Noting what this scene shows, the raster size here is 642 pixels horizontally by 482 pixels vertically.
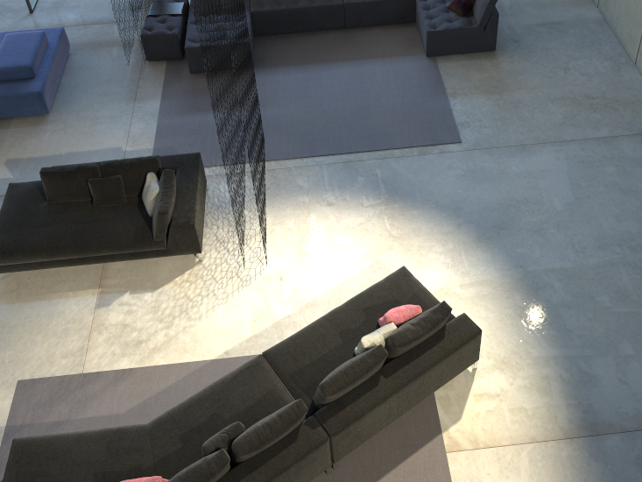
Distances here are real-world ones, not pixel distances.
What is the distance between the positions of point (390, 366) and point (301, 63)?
199 inches

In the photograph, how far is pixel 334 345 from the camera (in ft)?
22.1

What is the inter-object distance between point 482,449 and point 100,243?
401cm

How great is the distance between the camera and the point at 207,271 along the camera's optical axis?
790 centimetres

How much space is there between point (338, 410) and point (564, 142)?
14.6ft

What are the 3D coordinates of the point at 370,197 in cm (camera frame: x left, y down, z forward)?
(-54, -47, 841)

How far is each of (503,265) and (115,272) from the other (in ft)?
12.7

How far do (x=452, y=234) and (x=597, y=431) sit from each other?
234 cm

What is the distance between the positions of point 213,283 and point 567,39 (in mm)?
5876

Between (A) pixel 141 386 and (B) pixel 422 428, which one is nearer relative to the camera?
(B) pixel 422 428

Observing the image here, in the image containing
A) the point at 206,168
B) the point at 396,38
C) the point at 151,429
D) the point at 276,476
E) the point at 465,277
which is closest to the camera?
the point at 276,476

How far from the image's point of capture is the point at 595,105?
9.17 metres

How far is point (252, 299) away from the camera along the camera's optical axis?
763 cm

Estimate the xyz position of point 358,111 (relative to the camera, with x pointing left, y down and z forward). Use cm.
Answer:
(-46, -158, 936)

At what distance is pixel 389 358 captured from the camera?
21.5 ft

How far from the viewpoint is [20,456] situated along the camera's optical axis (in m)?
6.31

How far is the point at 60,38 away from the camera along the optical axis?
33.6 feet

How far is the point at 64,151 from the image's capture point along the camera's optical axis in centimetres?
925

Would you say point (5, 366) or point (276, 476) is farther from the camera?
point (5, 366)

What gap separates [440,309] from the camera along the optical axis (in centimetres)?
647

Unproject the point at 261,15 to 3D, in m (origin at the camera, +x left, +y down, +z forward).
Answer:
(0.83, -3.10, 10.33)

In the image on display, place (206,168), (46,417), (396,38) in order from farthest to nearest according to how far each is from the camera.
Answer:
(396,38)
(206,168)
(46,417)

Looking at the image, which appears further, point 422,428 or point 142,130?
point 142,130
